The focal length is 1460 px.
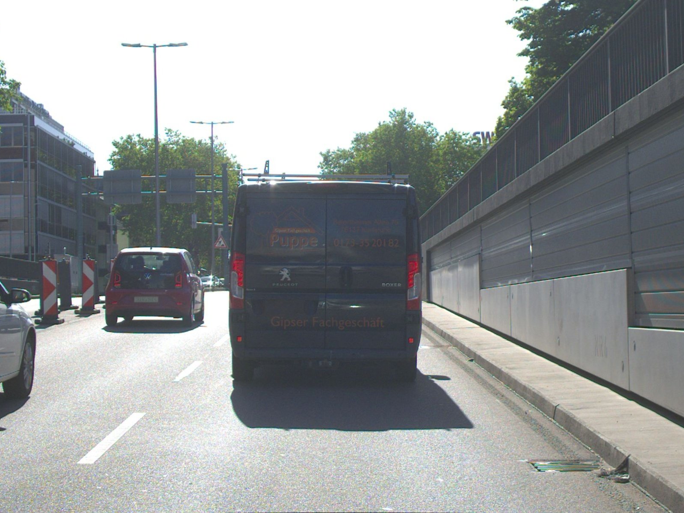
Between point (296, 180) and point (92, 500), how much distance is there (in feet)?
25.7

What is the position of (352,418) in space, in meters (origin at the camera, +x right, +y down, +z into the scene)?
(0.09, 1.39, 12.63)

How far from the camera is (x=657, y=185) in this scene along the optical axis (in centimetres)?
1185

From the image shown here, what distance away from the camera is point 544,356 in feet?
59.0

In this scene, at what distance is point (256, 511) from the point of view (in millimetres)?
8268

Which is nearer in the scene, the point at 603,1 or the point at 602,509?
the point at 602,509

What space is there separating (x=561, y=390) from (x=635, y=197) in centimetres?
209

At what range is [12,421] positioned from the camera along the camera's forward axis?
1223 centimetres

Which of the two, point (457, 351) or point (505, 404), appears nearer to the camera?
point (505, 404)

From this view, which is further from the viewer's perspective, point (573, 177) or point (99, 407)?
point (573, 177)

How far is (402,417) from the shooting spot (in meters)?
12.8

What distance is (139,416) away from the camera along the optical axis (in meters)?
12.8

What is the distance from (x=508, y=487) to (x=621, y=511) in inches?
36.6

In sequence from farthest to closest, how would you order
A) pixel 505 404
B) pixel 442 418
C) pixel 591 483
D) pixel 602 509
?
pixel 505 404, pixel 442 418, pixel 591 483, pixel 602 509

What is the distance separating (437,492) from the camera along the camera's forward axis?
29.5 ft

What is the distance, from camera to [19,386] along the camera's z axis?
1317 cm

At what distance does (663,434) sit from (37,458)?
4.44m

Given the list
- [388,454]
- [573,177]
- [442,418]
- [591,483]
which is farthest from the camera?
[573,177]

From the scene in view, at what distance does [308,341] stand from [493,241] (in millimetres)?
10138

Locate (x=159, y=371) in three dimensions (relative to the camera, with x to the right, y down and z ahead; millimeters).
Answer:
(-2152, 1346, 17268)

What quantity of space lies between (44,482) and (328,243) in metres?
6.04

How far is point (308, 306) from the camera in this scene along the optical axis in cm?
1465

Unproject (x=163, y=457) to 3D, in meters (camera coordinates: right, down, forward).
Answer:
(-1.25, 1.39, 10.25)
